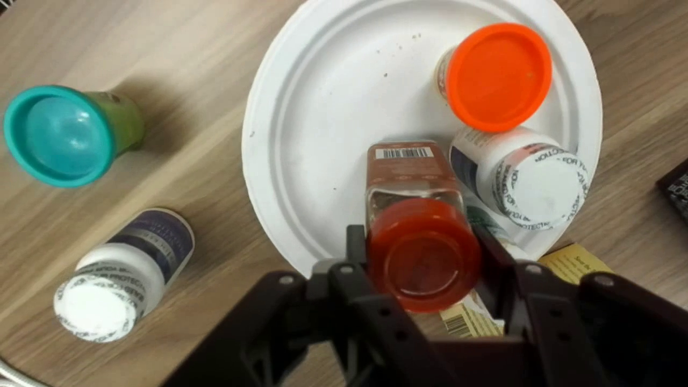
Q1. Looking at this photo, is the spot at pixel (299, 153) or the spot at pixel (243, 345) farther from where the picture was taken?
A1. spot at pixel (299, 153)

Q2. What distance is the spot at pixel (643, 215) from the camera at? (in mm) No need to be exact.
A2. 281

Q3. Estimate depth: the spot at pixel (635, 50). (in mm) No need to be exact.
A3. 243

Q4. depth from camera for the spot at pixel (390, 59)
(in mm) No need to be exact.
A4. 238

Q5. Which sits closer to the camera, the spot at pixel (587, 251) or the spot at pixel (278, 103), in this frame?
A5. spot at pixel (278, 103)

